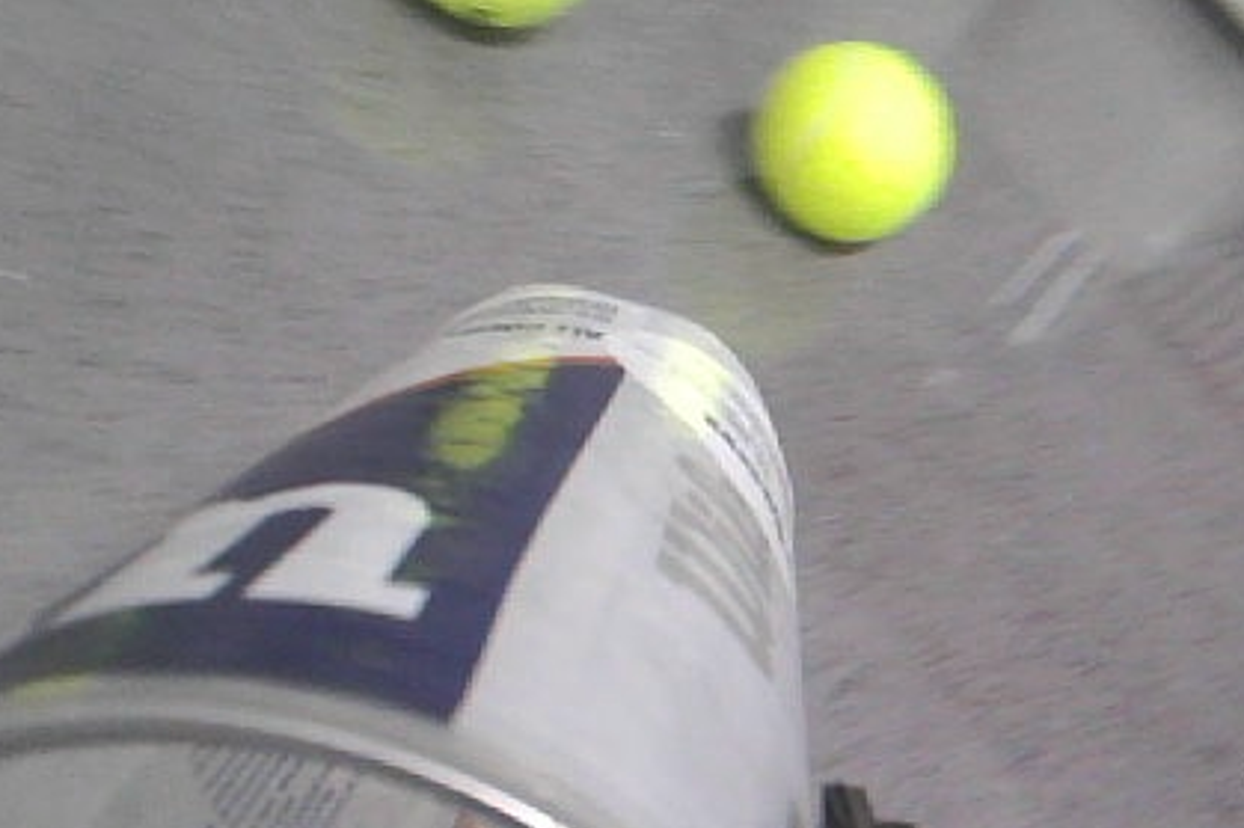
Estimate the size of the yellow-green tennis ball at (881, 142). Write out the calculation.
Real size ~ 7.0 cm
Opposite edges: (752, 142), (954, 142)
Size in the image = 954 - 752 = 202 px
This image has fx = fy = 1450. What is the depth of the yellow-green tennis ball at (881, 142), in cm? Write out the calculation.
Distance from the camera = focal length * real size / size in the image = 1450 * 7.0 / 202 = 50.2 cm
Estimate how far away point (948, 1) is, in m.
0.678
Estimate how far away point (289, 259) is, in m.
0.387
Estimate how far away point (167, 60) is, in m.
0.405
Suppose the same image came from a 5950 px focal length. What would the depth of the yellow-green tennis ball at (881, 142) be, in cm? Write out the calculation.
Distance from the camera = focal length * real size / size in the image = 5950 * 7.0 / 202 = 206.2 cm
